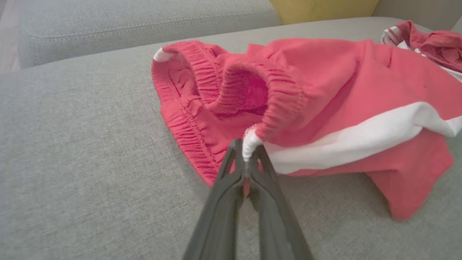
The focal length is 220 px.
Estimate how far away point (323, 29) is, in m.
0.367
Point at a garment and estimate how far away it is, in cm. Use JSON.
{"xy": [341, 86], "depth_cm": 13.9}
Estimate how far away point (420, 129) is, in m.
0.130
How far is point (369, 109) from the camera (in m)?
0.129
